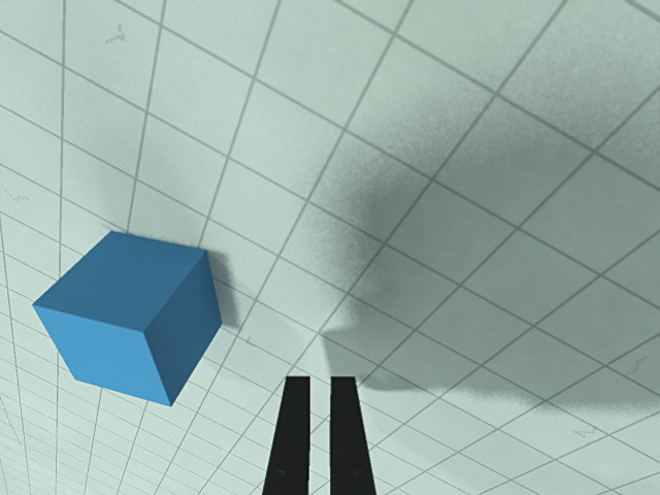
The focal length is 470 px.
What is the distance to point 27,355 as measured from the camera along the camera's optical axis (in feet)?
0.60

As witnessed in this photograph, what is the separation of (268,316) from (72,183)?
59 mm

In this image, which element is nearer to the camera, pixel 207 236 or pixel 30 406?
pixel 207 236

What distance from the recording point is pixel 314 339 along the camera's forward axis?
0.13 meters

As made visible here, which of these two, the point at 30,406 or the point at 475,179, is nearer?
the point at 475,179

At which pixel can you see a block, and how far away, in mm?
(133, 316), 99 mm

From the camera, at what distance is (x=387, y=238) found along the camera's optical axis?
0.10 metres

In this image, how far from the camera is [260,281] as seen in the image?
118 mm

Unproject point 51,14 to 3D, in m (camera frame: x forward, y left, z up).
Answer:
(0.088, 0.052, 0.044)

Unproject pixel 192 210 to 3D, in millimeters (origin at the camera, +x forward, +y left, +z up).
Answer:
(109, 32, 9)

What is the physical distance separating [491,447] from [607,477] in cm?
3.1

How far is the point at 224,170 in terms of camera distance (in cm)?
9.9

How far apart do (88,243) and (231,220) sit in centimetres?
4.9

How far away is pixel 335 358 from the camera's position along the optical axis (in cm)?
12.9

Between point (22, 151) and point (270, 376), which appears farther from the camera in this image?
point (270, 376)

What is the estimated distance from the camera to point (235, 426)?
171 millimetres

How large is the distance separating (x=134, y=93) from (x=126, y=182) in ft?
0.08

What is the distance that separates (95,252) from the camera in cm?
11.5
